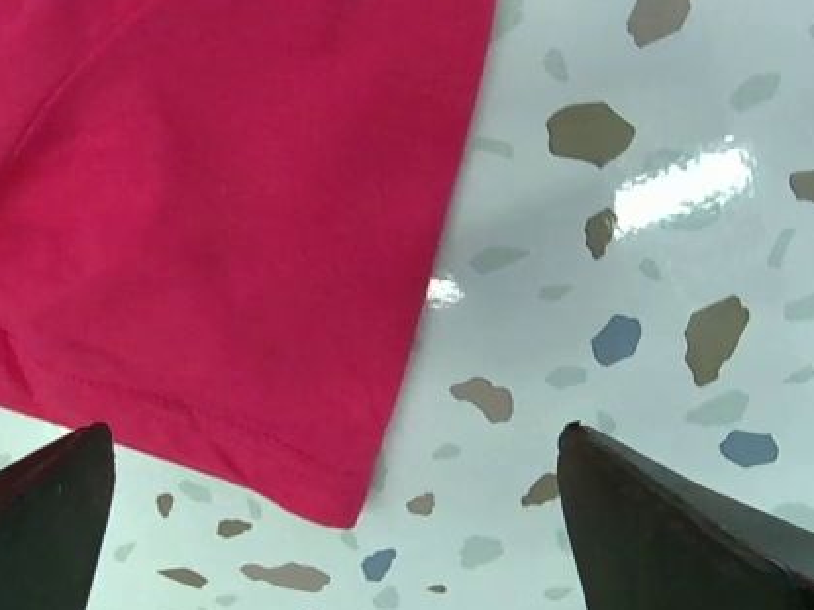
**How much more forward travel do the fingers need to be level with the crimson-pink t-shirt seen at [150, 112], in mm? No need to be exact. Leave out the unit.**
103

**Should the end effector go left or right so it's aligned with the crimson-pink t-shirt seen at [150, 112]?**
left

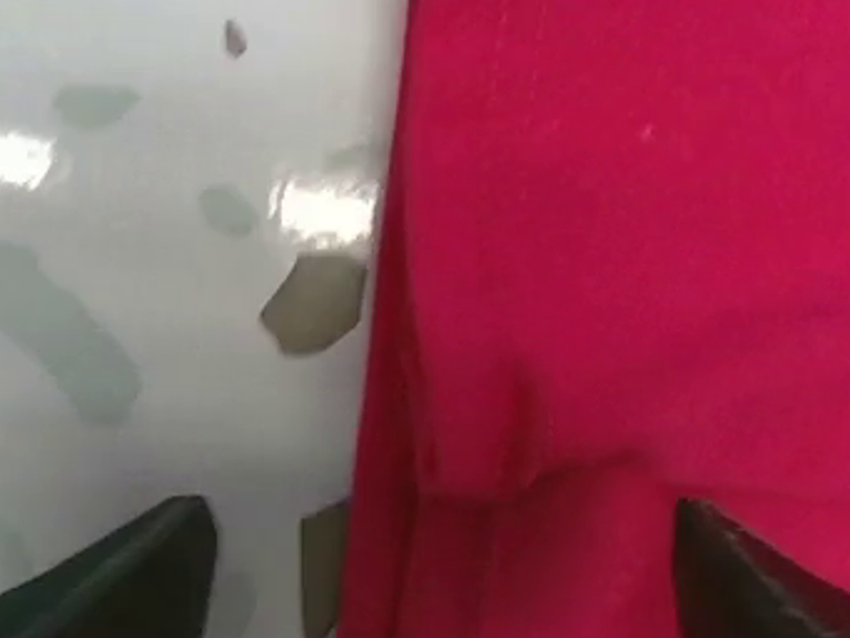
**How much more forward travel do the fingers need to be level with the pink cloth seen at [833, 205], in mm? No need to be exact. Leave out the unit.**
58

**Should the end effector go left or right so it's aligned with the pink cloth seen at [833, 205]?**
right

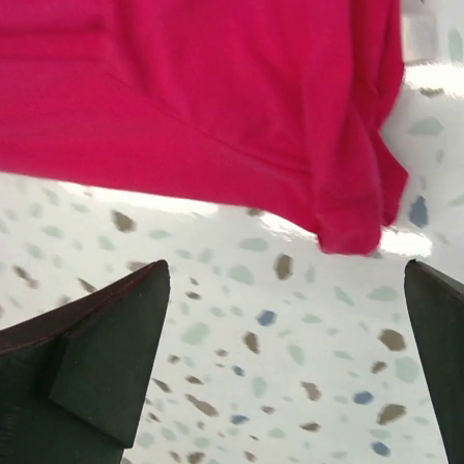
**How much more forward travel do the fingers need to be level with the pink cloth seen at [223, 85], in mm? No need to be exact. Leave out the unit.**
157

**Should the end effector go left or right so it's aligned with the pink cloth seen at [223, 85]?**
left

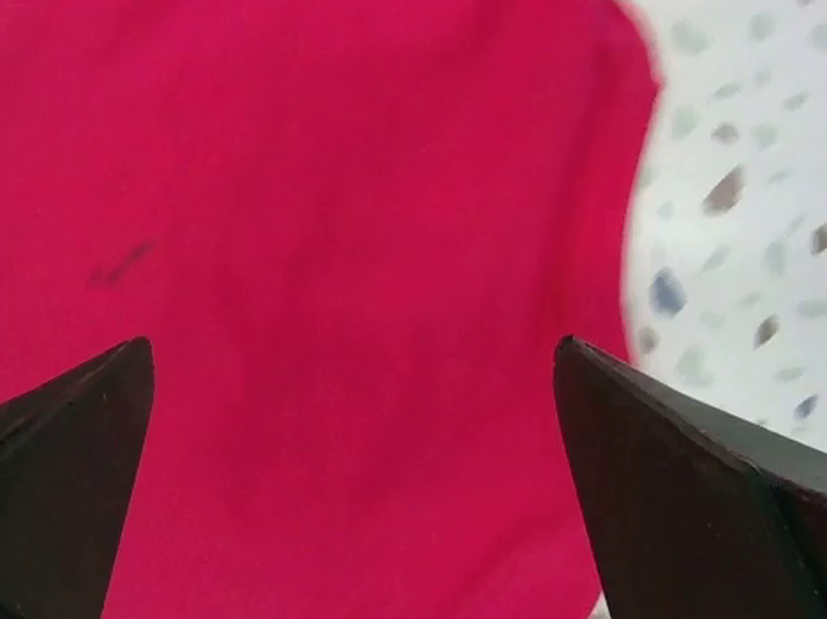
**How much more forward travel do the fingers need to be level with the pink cloth seen at [286, 111], in mm? No need to be exact. Leave out the unit.**
182

**Should the end effector go left or right so it's aligned with the pink cloth seen at [286, 111]?**
left

